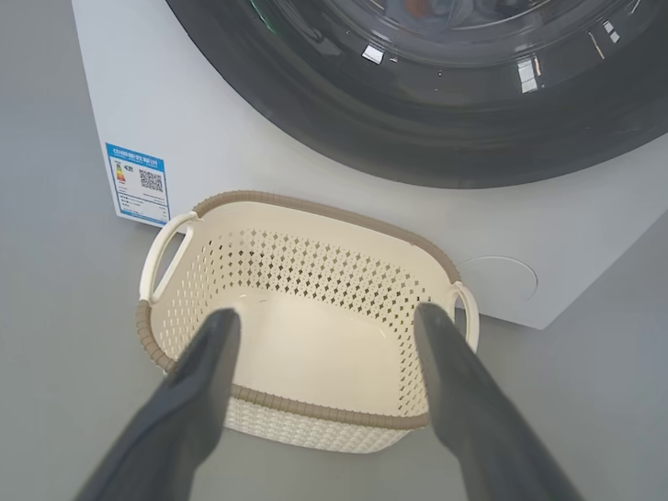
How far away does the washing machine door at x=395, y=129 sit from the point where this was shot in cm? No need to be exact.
Approx. 37 cm
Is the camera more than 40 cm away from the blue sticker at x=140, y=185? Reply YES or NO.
YES
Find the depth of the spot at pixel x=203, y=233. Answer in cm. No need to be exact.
Approx. 46 cm
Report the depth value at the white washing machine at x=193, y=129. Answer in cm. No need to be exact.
Approx. 44 cm
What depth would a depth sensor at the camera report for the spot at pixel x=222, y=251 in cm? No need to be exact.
Approx. 50 cm
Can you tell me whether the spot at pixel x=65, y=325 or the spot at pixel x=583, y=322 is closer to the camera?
The spot at pixel x=65, y=325
